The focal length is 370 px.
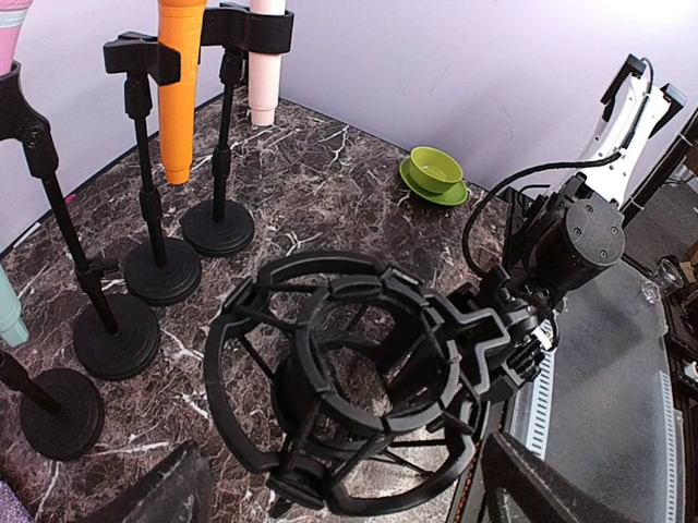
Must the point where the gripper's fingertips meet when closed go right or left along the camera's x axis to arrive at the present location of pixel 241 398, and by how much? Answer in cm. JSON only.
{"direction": "left", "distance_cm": 11.4}

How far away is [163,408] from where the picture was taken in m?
0.363

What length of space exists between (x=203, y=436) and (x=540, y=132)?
0.833 m

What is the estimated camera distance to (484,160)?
0.817 m

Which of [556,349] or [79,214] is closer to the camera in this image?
[79,214]

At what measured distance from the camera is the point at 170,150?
0.305 m

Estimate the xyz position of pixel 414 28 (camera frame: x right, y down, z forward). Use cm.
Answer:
(16.1, -50.2, 68.3)

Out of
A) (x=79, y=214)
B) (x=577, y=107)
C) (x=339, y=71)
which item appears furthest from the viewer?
(x=339, y=71)

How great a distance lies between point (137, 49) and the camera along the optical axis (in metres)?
0.232

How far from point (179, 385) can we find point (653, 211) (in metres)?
4.373

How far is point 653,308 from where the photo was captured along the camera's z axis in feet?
2.316

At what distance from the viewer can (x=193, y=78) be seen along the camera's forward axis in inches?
10.27

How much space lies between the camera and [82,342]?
0.364m

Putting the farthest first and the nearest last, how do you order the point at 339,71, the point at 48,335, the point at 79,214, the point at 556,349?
the point at 339,71
the point at 556,349
the point at 79,214
the point at 48,335

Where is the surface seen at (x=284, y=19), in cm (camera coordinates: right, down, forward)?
(-5.1, -22.2, 28.8)

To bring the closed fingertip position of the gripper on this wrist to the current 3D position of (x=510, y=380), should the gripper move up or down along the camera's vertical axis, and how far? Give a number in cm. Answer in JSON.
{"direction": "down", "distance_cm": 3.8}

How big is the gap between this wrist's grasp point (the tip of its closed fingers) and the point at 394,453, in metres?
0.348

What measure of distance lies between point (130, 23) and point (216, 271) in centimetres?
44.7

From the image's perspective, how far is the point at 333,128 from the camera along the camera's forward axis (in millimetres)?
804

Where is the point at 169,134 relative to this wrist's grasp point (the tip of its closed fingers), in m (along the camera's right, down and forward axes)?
(-0.151, -0.167, 0.199)

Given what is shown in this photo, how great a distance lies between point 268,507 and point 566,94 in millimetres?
867

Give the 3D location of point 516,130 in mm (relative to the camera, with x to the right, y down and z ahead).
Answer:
(392, -295, 733)

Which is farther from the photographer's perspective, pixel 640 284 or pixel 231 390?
pixel 640 284

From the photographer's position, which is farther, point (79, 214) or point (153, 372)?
point (79, 214)

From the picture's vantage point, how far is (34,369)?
335 millimetres

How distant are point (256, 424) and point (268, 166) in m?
0.458

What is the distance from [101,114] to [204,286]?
36.7 centimetres
